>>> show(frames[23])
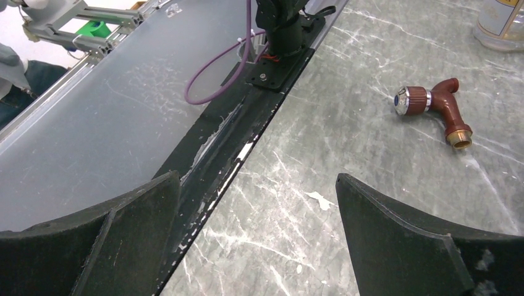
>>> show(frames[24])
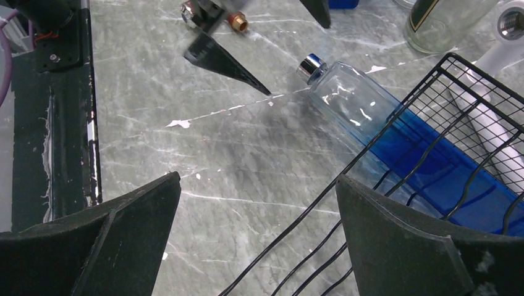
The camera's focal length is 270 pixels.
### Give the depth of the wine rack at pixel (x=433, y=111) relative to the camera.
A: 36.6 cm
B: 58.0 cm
A

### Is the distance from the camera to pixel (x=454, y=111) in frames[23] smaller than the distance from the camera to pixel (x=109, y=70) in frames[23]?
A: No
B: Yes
B

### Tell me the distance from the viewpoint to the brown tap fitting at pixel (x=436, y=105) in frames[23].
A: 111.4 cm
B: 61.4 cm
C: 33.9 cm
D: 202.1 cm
C

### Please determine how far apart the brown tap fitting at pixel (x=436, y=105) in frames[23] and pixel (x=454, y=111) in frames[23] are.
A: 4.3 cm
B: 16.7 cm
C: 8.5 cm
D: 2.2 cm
D

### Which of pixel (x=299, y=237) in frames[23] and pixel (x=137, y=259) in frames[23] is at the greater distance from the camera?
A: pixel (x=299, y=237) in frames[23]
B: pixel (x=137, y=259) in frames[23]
A

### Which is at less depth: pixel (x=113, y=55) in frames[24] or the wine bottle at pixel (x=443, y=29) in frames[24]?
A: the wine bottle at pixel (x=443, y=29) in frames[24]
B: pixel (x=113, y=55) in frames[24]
A

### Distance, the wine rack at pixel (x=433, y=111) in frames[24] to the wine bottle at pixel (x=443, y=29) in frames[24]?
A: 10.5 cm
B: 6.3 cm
A

